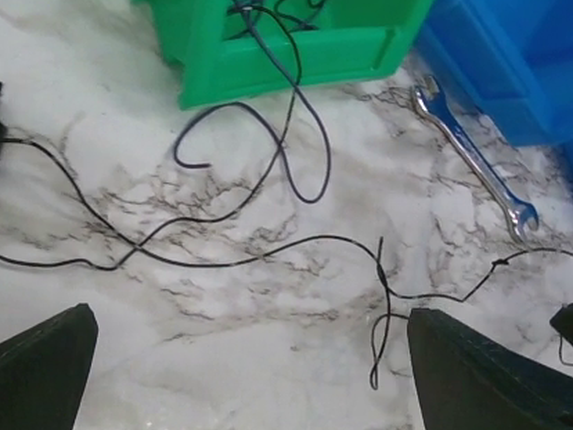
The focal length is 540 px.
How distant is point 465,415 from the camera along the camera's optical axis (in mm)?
105

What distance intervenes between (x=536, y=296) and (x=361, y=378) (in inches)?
6.93

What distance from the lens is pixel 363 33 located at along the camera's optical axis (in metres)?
0.253

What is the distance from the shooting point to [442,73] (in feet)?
1.106

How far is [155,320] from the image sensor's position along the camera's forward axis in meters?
0.238

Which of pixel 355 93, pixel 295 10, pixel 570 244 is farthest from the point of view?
pixel 570 244

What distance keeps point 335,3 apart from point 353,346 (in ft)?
0.603

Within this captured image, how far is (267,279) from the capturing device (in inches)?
10.70

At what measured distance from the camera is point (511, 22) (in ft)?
1.240

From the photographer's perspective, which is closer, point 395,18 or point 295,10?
point 395,18

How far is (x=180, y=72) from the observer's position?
25.1cm

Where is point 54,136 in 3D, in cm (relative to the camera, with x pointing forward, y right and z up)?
(21.9, -9.4, 3.2)

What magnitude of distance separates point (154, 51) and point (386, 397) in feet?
0.741

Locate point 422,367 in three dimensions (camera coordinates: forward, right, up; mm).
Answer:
(134, 34, -38)

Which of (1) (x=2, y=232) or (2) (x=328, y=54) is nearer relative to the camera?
(1) (x=2, y=232)

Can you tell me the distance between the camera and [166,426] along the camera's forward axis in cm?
23.8
